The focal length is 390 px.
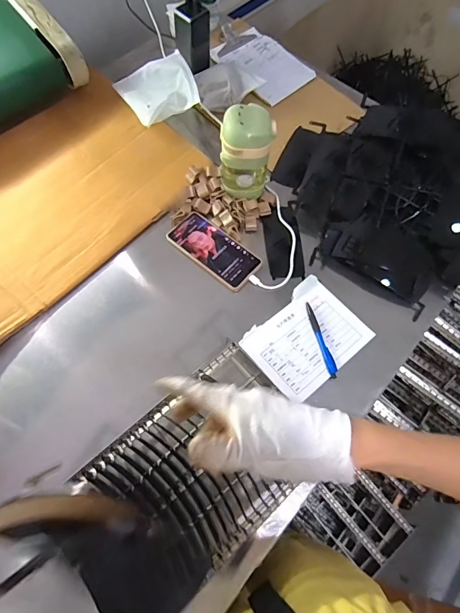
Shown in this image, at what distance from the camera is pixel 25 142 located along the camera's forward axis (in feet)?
2.34

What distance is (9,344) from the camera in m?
0.59

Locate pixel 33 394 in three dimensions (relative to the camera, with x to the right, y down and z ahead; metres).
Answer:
(-0.295, 0.131, 0.581)

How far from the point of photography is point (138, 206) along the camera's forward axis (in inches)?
27.57

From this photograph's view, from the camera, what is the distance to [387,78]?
5.320 ft

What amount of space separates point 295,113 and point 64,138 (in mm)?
470

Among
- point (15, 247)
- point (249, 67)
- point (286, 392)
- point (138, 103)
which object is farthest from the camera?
point (249, 67)

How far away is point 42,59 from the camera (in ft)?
2.25

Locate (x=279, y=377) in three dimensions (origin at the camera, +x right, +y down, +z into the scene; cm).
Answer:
(7.3, 10.5, 57.6)

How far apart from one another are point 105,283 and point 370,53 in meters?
1.81

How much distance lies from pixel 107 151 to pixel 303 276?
436 millimetres

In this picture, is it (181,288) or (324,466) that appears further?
(181,288)

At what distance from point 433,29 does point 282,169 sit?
134.6 centimetres

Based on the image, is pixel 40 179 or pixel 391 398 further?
pixel 391 398

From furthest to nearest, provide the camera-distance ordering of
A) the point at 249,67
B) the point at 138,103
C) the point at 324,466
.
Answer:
the point at 249,67
the point at 138,103
the point at 324,466

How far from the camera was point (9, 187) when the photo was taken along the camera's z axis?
68.3 cm

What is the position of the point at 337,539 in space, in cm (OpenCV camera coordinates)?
(25.3, 54.6, 90.9)

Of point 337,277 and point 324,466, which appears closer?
point 324,466

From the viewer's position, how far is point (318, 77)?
0.85 meters

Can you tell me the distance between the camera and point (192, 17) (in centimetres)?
72.9

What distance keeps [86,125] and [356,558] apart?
42.39 inches

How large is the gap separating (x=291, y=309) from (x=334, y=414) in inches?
13.19

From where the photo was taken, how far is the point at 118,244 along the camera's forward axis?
675 millimetres
